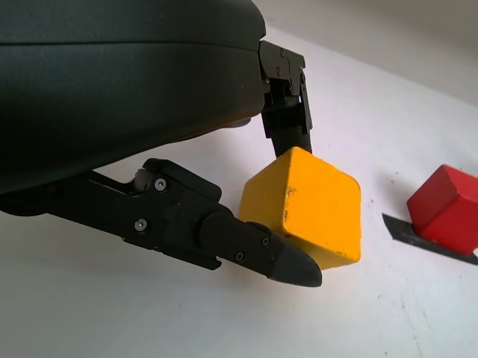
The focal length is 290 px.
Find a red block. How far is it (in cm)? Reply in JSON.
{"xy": [444, 205], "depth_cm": 22.1}
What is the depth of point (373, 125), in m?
0.362
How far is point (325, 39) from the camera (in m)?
0.520
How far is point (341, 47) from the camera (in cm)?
52.4
